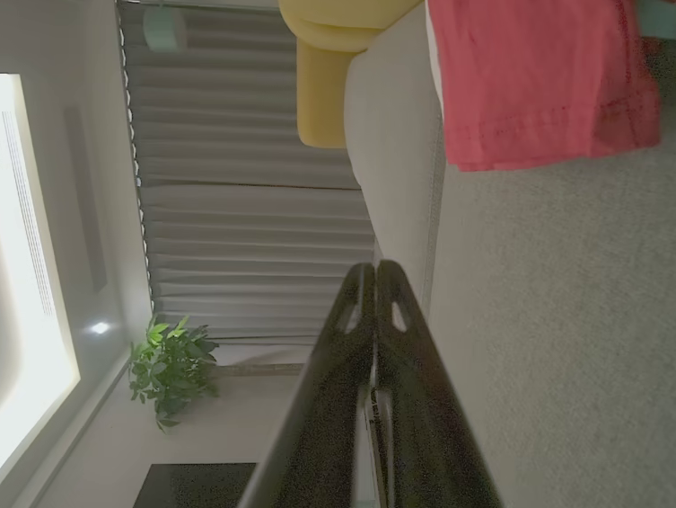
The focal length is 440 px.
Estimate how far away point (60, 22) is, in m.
3.09
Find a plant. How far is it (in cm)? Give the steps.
Location: (173, 360)
Edge pixels: (172, 426), (174, 327)
Size in pixels = sqrt((174 - 172)^2 + (426 - 327)^2) = 99 px
Real size: about 76.4 cm
Depth = focal length * real size / size in pixels = 440 * 76.4 / 99 = 339.6 cm
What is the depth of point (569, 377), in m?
0.20
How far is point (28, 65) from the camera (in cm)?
281.6
